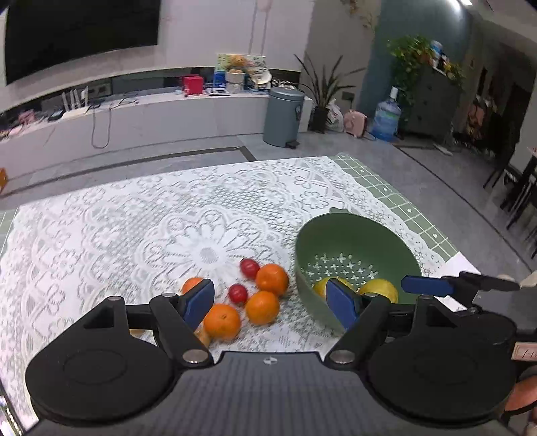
Tell me how far into the scene the grey bin sits, measured from the camera. Roughly is fine.

Around 62 inches.

Across, is the orange at column 261, row 308 bigger than 1 inch? Reply YES or NO.

YES.

Camera distance of the orange at column 261, row 308? Roughly is fine.

Around 12 inches.

